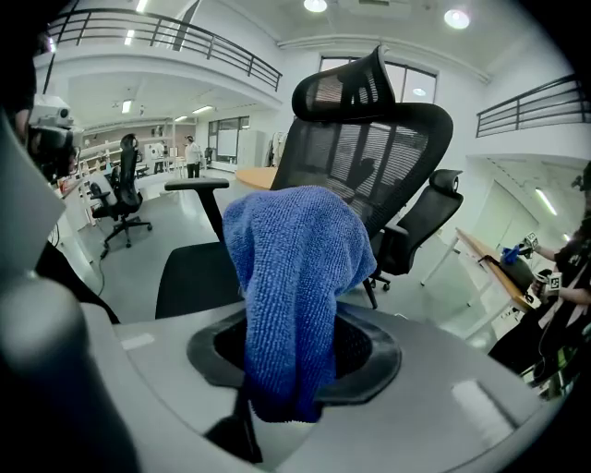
sensor-to-point at 283,315 distance: 6.2 centimeters.
the point at 307,356 camera range: 6.4 centimeters.
camera range gap the point at 226,151 over the blue cloth at 292,276: 500.8 centimeters.
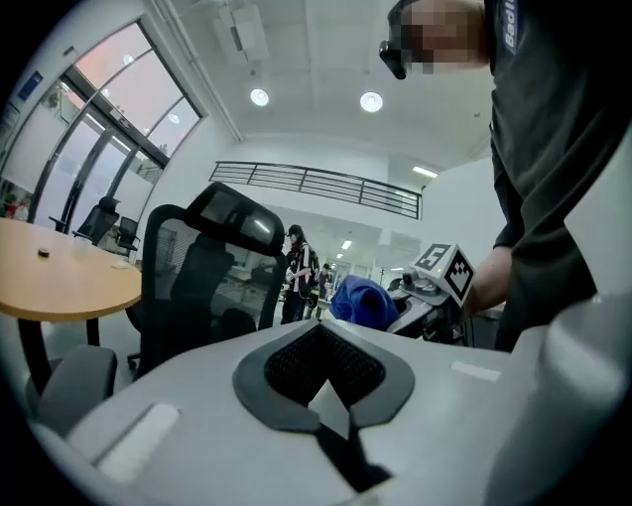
sensor-to-cloth at 363,300 distance: 15.6 centimeters.
the point at 382,238 camera range: 318.0 centimeters.
